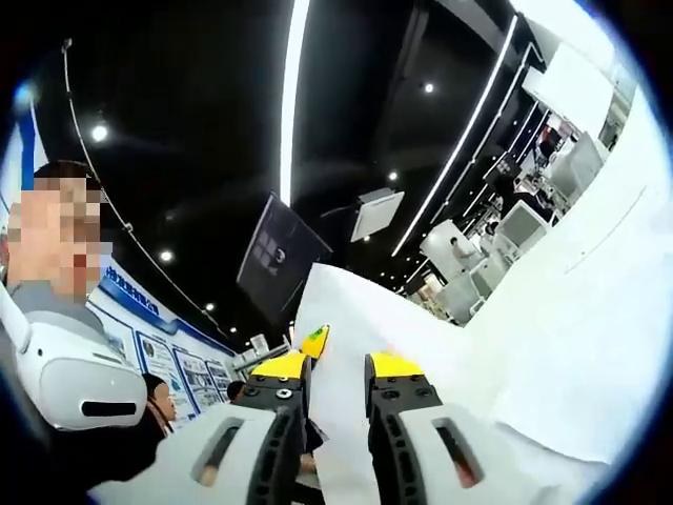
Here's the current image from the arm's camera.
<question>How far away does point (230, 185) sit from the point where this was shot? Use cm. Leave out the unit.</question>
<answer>223.1</answer>
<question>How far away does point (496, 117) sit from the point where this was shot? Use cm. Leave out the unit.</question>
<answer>325.0</answer>
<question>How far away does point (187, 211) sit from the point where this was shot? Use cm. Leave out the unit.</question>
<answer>212.3</answer>
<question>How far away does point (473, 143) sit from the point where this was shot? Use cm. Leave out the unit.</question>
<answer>379.0</answer>
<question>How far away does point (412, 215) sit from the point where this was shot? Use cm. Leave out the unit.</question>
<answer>482.6</answer>
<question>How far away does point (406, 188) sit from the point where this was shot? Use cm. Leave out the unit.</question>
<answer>395.0</answer>
